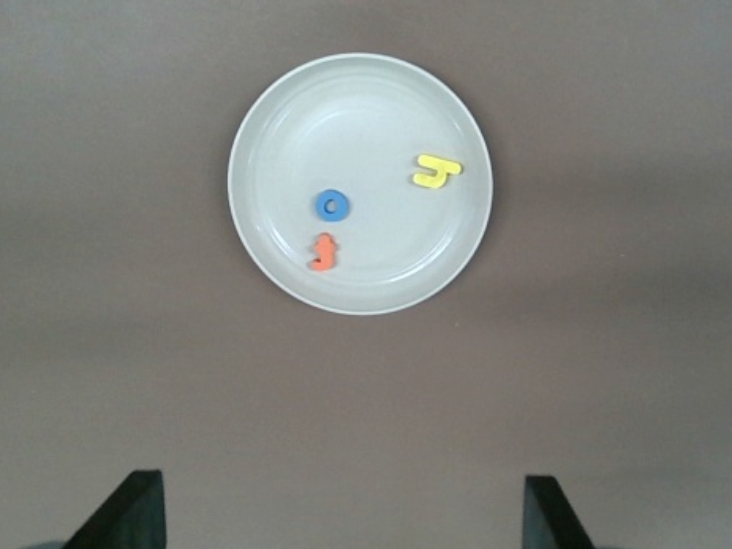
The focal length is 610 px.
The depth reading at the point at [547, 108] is 18 inches.
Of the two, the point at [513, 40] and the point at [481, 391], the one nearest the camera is the point at [513, 40].
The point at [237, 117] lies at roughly 18 inches from the camera.
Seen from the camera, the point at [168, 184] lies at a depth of 19 inches.
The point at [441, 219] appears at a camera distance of 19 inches.
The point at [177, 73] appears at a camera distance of 18 inches.
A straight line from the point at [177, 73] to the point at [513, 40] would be 10 inches long.
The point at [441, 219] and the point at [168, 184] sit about 9 inches from each other.
